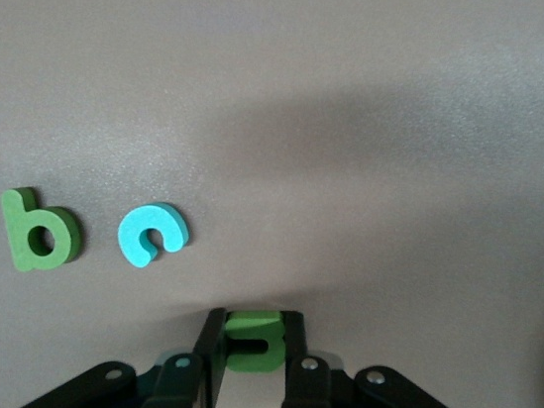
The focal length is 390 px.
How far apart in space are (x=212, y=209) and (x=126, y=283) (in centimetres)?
4.7

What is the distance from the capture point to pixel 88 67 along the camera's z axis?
0.478ft

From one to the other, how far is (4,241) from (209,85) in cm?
10.4

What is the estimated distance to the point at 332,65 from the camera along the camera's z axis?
0.473 ft

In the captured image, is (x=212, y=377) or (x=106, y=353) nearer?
(x=212, y=377)

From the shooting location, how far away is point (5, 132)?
15.0 cm

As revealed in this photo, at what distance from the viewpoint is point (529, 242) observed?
153 mm

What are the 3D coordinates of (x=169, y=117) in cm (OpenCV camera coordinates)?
(-3.9, -3.3, 14.8)

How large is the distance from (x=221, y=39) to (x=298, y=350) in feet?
0.381

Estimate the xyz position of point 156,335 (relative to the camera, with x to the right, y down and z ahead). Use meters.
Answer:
(-0.048, 0.055, 0.160)

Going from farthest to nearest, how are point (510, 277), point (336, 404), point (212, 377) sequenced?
point (510, 277) > point (212, 377) > point (336, 404)

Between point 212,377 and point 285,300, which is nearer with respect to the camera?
point 212,377

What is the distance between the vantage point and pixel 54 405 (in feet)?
0.335

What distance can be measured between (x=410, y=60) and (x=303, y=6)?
45 millimetres

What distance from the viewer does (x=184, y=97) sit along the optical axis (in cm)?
14.7

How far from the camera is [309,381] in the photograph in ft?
0.365

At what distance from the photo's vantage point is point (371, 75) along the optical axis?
145 millimetres
